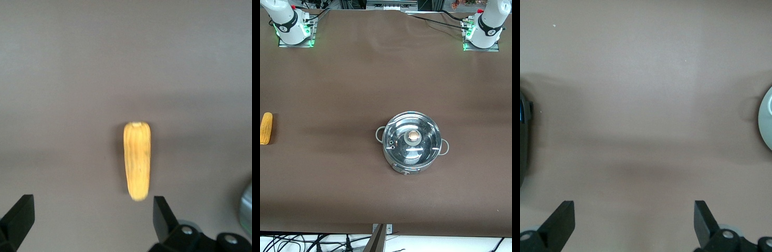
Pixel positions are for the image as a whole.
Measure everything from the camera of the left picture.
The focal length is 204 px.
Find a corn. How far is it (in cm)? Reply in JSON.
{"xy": [137, 160], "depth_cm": 36.4}
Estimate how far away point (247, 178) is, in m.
0.431
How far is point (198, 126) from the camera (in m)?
0.398
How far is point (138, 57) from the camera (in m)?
0.362
